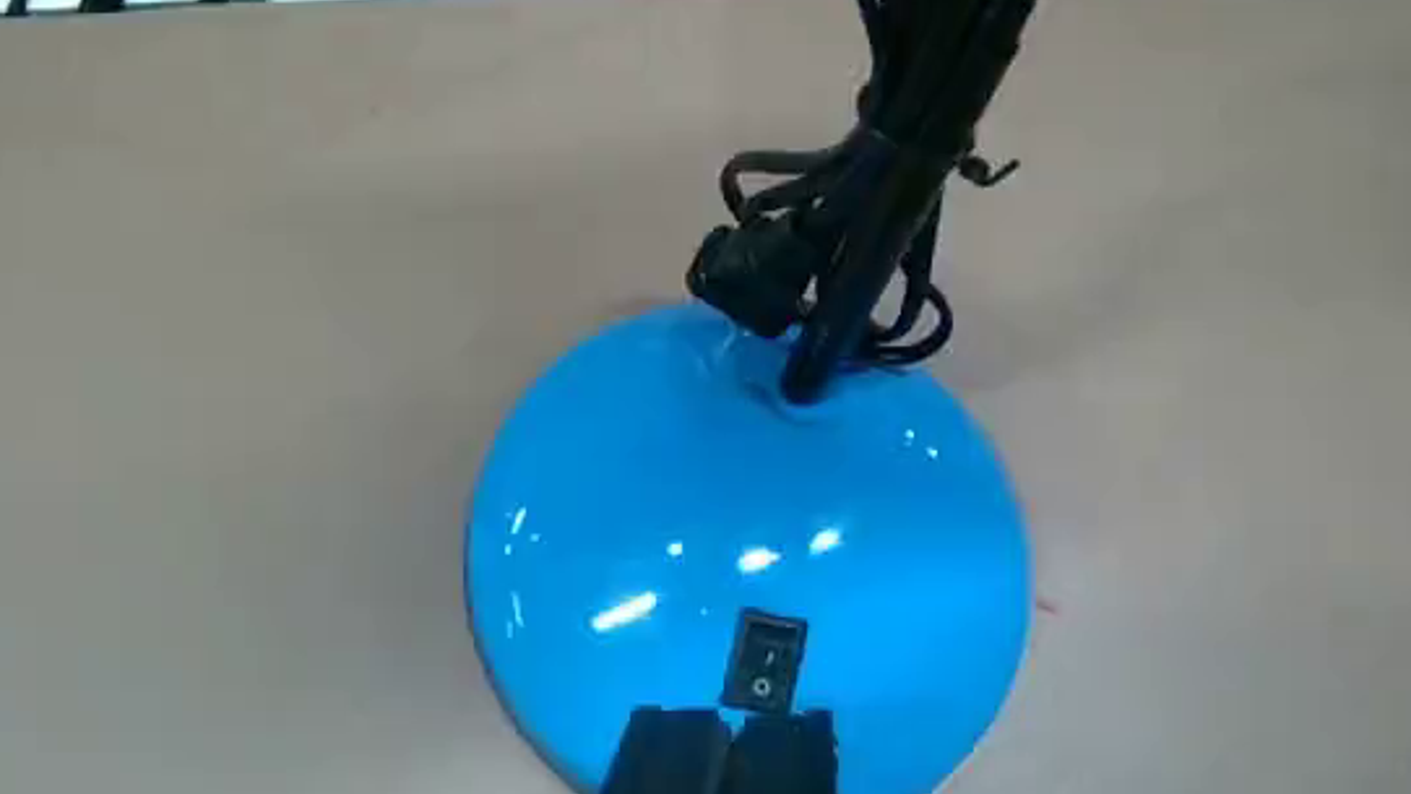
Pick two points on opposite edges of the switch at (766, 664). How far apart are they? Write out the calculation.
Actual span ≈ 1.5 cm
Edges: (729, 656), (797, 671)
Span in the image = √((797 − 729)² + (671 − 656)²) = 70 px
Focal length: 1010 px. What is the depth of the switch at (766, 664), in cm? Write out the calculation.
Depth = focal length × actual span / span in the image = 1010 × 1.5 / 70 = 21.6 cm
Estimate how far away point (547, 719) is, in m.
0.22
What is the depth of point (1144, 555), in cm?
28.2
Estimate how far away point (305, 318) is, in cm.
25.4
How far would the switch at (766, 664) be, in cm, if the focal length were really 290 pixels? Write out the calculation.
Depth = focal length × actual span / span in the image = 290 × 1.5 / 70 = 6.2 cm
